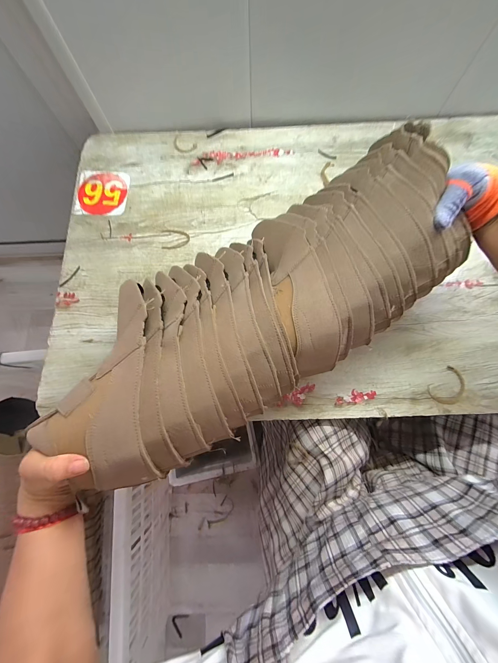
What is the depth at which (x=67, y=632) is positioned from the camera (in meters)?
0.237

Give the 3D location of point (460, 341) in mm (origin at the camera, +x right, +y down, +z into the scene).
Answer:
(351, 17, 411)

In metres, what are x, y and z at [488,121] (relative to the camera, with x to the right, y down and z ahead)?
(0.522, -0.458, 0.539)

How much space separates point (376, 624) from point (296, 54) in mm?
1013

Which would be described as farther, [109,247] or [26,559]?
[109,247]

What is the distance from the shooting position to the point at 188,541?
2.624ft

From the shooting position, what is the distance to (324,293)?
0.913ft

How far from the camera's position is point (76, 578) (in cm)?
26.0

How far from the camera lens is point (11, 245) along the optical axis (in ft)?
3.598

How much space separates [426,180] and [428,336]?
0.247 m

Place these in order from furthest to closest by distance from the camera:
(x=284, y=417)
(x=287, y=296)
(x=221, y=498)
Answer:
(x=221, y=498) > (x=284, y=417) > (x=287, y=296)

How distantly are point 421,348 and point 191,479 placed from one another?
65.0cm

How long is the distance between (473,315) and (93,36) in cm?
81.8

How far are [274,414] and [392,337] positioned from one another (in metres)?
0.234

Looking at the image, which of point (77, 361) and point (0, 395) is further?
point (0, 395)

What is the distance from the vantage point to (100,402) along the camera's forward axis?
9.29 inches

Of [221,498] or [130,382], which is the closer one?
[130,382]

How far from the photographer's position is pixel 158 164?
52.1 cm

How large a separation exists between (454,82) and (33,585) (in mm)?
994

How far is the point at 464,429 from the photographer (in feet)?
1.484

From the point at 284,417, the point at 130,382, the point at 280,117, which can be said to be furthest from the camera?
the point at 280,117

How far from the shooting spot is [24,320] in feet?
3.377

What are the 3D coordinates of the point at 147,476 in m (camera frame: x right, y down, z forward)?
(-0.101, 0.145, 0.248)
